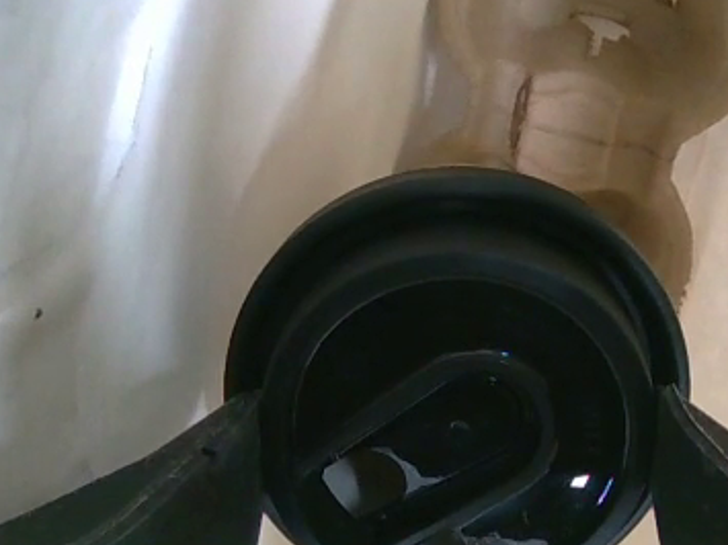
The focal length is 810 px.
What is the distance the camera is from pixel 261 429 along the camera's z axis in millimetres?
138

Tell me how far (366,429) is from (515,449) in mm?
27

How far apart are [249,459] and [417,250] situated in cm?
4.2

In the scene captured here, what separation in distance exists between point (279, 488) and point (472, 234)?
2.17 inches

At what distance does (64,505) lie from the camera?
92 millimetres

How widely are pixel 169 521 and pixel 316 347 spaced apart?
4.9 cm

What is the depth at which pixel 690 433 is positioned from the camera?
0.11 m

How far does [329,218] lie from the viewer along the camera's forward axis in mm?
144

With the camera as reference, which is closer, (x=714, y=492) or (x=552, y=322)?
(x=714, y=492)

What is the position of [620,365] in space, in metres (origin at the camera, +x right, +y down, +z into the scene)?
(0.044, 0.016, 0.134)

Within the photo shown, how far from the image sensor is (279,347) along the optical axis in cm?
14.1

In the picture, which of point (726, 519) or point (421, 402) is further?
point (421, 402)

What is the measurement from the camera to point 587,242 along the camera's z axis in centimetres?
13.9

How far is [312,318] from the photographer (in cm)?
13.8

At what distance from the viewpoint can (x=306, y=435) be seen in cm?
14.4

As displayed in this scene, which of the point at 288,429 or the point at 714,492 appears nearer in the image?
the point at 714,492

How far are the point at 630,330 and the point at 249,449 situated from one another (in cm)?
6.7

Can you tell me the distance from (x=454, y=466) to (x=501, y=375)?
2.2cm

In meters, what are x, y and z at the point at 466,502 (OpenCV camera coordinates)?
(0.019, 0.042, 0.143)

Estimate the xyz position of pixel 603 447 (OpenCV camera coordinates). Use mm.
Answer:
(43, 32, 140)

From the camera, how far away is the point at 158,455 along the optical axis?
0.11m
